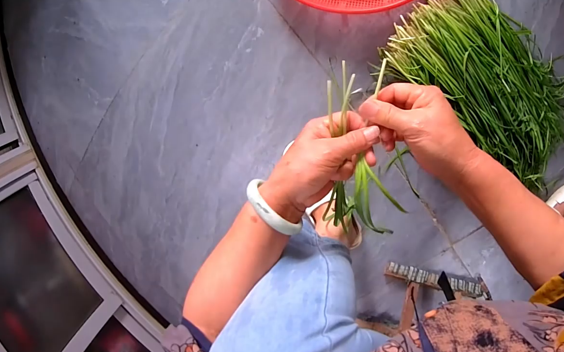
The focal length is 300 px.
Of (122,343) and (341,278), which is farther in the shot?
(122,343)

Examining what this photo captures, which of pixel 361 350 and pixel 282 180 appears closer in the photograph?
pixel 361 350

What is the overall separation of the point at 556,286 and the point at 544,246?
48 mm

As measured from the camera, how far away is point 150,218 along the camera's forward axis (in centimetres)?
75.4

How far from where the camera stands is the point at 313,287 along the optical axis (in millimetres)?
259

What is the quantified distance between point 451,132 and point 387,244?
423 mm

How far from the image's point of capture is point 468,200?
0.857 ft

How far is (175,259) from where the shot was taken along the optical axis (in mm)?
770

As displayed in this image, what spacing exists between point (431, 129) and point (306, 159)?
12.5cm

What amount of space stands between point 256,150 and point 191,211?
24.1 cm

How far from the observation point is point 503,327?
167mm

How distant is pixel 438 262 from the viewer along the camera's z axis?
1.945 ft

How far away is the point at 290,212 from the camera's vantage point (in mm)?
319

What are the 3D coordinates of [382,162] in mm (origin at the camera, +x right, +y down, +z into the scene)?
(195, -27, 555)

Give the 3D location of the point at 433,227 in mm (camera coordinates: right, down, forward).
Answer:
(322, 114, 572)

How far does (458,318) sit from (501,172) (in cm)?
15.2

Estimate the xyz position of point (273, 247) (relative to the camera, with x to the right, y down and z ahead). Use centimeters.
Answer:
(-1.1, 7.6, 31.5)

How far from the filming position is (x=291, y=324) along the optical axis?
8.20 inches

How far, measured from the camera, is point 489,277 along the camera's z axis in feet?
1.879

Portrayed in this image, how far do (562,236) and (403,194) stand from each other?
1.235 ft
